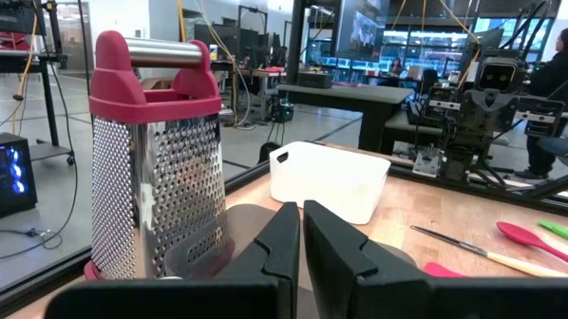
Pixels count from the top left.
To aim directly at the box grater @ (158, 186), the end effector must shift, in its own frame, down.
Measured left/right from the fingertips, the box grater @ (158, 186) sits 4.3 inches to the left.
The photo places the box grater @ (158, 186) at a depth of 10.7 inches.
